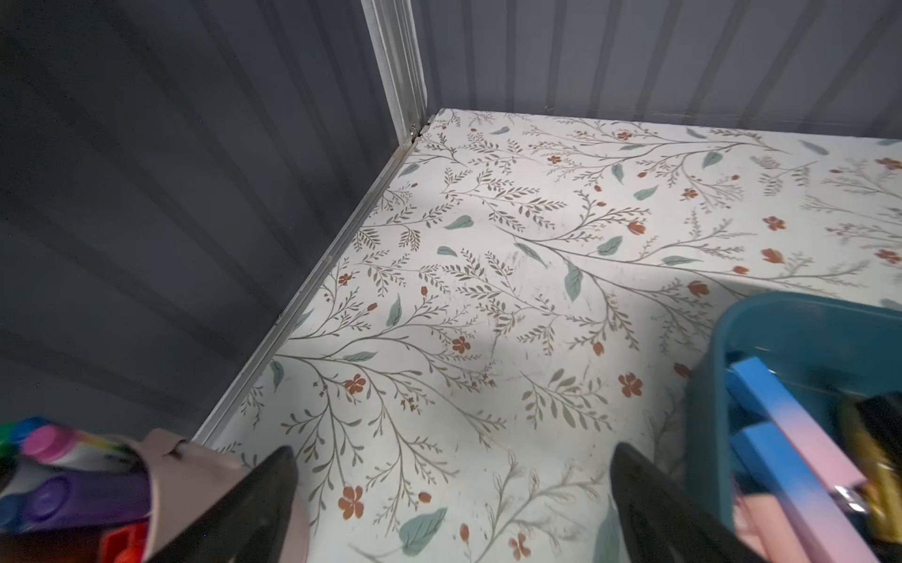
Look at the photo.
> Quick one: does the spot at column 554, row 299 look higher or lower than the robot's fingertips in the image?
In the image, the spot at column 554, row 299 appears higher than the robot's fingertips.
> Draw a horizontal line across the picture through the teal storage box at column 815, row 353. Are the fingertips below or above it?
The fingertips appear below the teal storage box at column 815, row 353 in the picture.
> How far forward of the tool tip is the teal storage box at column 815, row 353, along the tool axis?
About 98 mm along the axis.
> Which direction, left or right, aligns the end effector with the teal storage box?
Confirmed: right.
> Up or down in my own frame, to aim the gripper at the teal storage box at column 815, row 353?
Go down.
